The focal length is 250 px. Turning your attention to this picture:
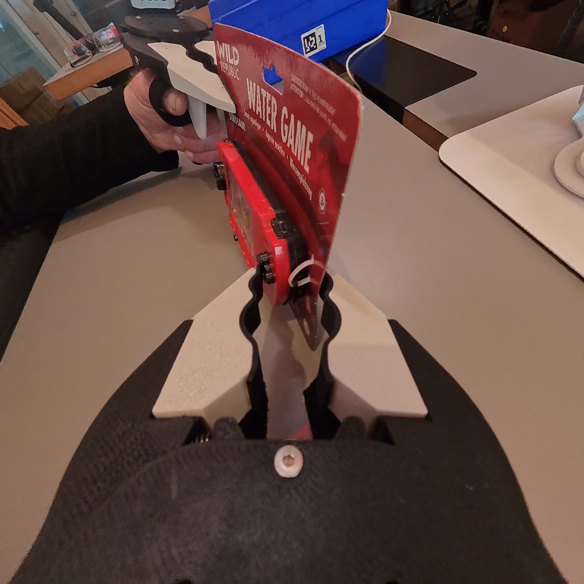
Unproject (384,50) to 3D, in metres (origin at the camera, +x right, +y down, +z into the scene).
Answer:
(0.151, -0.396, 0.401)

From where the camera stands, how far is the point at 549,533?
0.106 m

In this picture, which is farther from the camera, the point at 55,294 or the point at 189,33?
the point at 55,294

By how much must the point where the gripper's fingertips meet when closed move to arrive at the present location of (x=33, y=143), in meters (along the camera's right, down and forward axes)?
(-0.328, -0.173, 0.157)

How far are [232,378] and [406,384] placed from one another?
49 mm

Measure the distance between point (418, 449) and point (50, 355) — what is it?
1.084 ft

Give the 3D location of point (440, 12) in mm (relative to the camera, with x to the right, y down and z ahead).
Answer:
(947, -1781, 1562)

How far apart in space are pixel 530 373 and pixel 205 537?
0.578ft

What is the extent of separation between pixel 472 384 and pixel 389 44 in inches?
21.26

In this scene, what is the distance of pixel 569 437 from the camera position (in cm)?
12.0

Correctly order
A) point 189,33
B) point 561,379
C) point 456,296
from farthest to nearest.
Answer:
point 189,33 → point 456,296 → point 561,379

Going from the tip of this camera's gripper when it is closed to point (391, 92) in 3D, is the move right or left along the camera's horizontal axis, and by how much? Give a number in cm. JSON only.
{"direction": "right", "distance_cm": 13.3}

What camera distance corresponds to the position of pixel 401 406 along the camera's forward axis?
0.064m

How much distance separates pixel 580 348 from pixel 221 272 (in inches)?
10.17

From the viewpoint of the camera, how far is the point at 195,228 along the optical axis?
0.291 meters

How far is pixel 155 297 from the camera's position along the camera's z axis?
25.0 cm

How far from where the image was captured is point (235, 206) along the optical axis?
0.634ft

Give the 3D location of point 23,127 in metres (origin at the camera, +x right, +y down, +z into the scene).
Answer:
(-0.349, -0.214, 0.319)

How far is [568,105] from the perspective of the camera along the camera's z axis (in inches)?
8.93

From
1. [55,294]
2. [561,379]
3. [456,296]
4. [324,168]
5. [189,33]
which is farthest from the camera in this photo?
[55,294]

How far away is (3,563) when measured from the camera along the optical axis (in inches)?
6.22

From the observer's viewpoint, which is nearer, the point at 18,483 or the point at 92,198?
the point at 18,483

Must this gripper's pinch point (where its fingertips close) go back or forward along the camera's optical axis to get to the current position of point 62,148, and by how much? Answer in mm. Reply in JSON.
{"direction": "forward", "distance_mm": 161}

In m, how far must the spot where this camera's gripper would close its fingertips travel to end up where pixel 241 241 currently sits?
0.083

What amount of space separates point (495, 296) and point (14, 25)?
17.509 ft

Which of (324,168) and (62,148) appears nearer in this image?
(324,168)

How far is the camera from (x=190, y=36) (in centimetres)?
22.7
